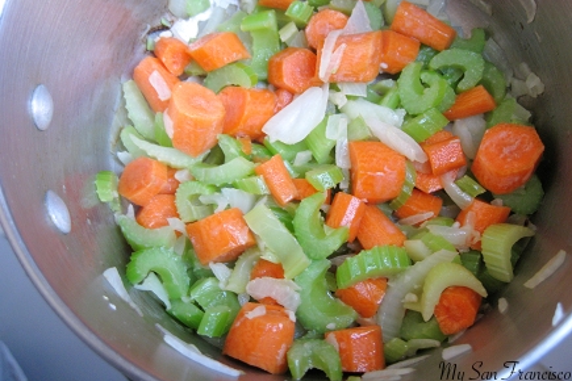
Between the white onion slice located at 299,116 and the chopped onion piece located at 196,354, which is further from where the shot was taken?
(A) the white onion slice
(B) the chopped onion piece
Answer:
(A) the white onion slice
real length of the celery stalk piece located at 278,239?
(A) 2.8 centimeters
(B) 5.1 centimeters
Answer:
(A) 2.8 centimeters
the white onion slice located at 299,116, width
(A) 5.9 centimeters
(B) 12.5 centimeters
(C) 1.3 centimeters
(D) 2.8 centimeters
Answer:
(C) 1.3 centimeters
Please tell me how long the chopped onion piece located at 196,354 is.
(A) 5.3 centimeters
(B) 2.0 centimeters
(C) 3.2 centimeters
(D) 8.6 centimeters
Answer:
(C) 3.2 centimeters
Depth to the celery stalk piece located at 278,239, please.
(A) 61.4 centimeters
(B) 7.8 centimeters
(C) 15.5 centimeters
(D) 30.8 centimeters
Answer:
(D) 30.8 centimeters
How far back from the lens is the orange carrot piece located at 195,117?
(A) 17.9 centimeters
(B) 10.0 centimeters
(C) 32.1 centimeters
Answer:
(C) 32.1 centimeters
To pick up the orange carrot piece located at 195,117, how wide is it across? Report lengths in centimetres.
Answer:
2.1 centimeters.
